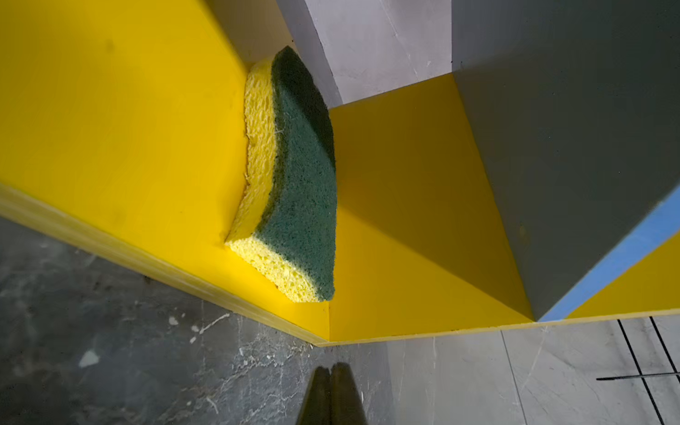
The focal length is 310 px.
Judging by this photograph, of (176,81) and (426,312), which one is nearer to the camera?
(176,81)

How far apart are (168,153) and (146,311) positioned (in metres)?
0.045

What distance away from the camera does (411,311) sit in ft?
0.641

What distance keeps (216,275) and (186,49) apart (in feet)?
0.250

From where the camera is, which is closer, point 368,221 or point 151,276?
point 151,276

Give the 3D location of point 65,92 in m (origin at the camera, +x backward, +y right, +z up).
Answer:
(-0.067, -0.061, 0.025)

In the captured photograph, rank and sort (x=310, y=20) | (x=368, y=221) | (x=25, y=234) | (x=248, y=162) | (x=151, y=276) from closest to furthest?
(x=25, y=234)
(x=151, y=276)
(x=248, y=162)
(x=368, y=221)
(x=310, y=20)

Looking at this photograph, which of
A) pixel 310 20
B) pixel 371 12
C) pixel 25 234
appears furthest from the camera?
pixel 371 12

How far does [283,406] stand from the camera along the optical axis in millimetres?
155

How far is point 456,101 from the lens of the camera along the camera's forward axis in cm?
25.6

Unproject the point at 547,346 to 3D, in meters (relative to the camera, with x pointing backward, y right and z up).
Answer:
(-0.479, 0.316, -0.191)

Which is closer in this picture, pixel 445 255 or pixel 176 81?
pixel 176 81

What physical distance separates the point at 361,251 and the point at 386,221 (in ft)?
0.090

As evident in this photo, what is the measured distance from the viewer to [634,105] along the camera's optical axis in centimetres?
6.9

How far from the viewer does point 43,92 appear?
0.063 m

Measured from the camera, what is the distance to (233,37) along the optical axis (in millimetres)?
145

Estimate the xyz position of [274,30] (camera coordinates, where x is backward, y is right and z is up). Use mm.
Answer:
(-201, -43, 111)

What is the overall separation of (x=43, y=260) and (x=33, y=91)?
0.034m

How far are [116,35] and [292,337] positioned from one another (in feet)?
0.500

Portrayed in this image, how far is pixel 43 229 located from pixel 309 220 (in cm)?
9.0

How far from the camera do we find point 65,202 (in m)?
0.063

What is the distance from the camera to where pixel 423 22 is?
432 millimetres

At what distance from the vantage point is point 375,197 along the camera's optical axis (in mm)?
238
